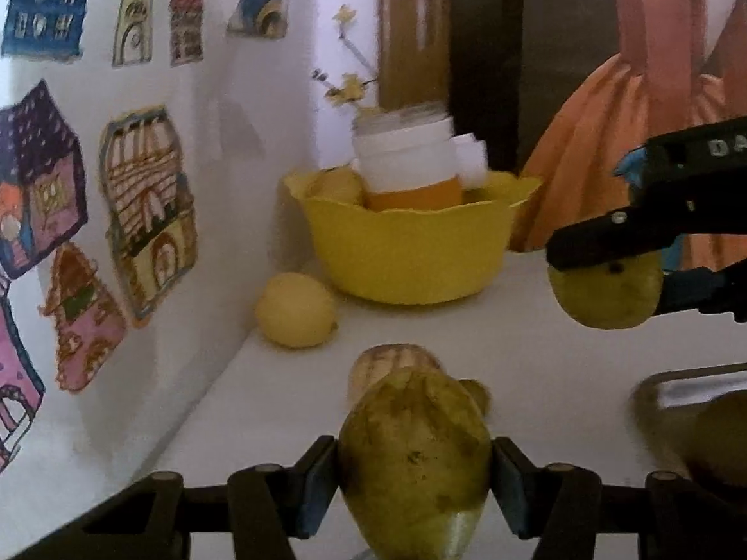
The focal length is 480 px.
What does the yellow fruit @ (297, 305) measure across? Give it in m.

0.057 m.

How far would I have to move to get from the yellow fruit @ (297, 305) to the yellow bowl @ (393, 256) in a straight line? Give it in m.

0.080 m.

